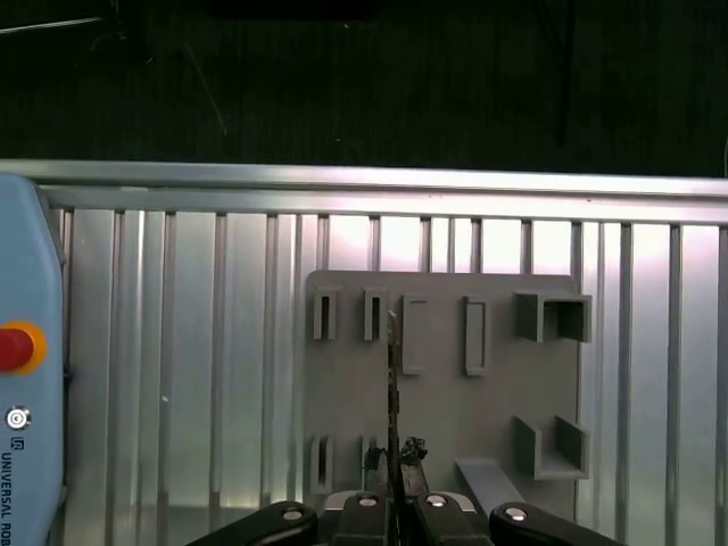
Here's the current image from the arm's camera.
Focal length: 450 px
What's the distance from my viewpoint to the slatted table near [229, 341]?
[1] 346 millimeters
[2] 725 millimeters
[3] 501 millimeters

[1]

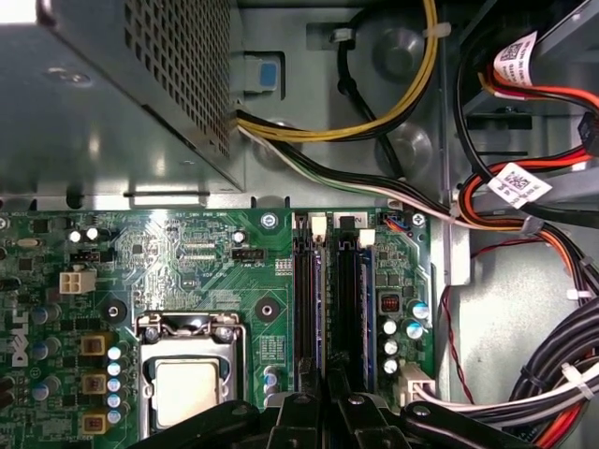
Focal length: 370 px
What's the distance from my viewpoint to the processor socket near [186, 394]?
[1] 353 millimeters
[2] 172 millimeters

[2]

